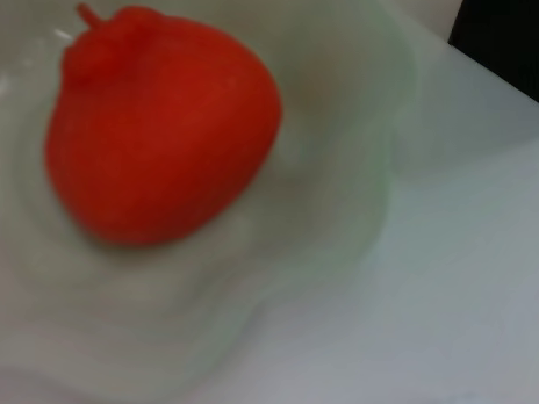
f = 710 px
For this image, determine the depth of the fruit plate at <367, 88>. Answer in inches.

11.2 in

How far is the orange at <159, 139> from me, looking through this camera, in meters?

0.236 m

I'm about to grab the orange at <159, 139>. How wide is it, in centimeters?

7.6 cm

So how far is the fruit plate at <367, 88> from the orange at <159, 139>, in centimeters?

9.0 cm

